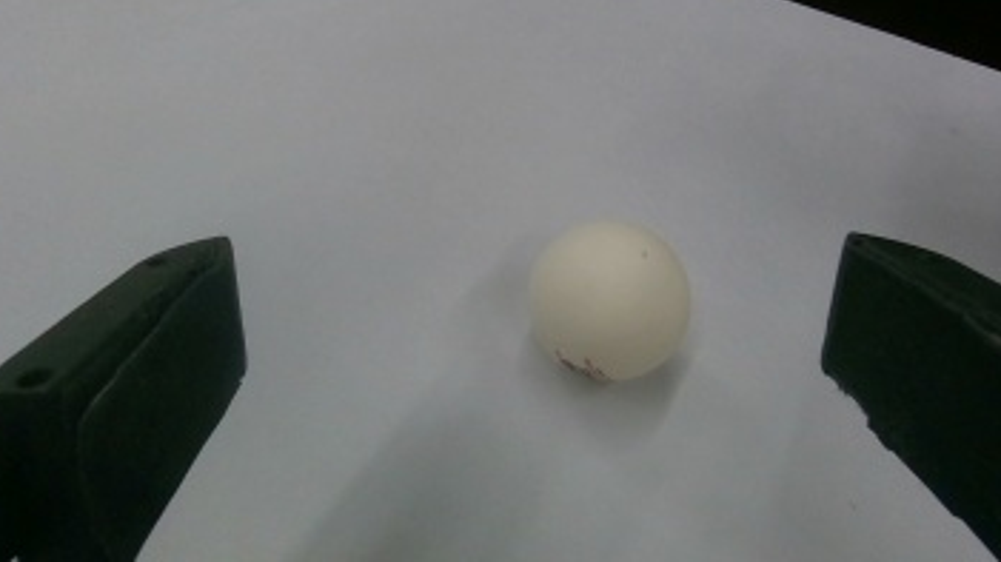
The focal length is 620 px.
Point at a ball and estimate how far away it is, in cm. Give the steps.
Location: (608, 300)
Edges: (600, 224), (619, 380)
Size in the image = sqrt((619 - 600)^2 + (380 - 224)^2) = 157 px
True size ≈ 3.7 cm
Distance from the camera = focal length * true size / size in the image = 620 * 3.7 / 157 = 14.6 cm
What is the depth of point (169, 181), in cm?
20.1
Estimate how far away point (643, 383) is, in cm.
16.6
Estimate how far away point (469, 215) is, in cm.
20.5
